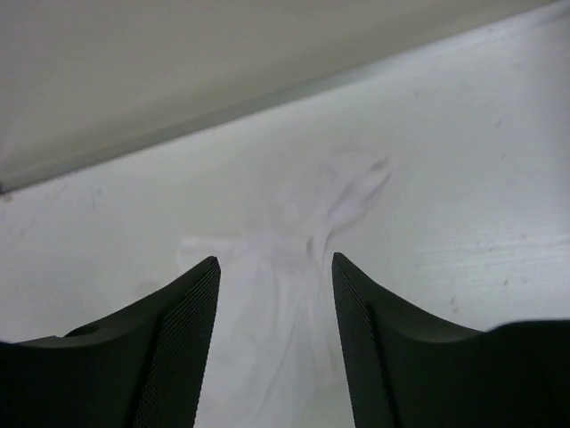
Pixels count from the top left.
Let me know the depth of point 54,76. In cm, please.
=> Point 54,76 lies at roughly 38 cm from the camera.
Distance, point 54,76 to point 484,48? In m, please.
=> Between point 54,76 and point 484,48, the distance is 0.45 m.
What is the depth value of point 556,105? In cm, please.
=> Along the camera's viewing axis, point 556,105 is 30 cm out.
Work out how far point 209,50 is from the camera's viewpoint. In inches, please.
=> The distance between the lens and point 209,50 is 14 in.
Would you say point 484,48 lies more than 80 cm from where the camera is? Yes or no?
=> no
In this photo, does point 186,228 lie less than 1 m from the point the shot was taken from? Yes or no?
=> yes
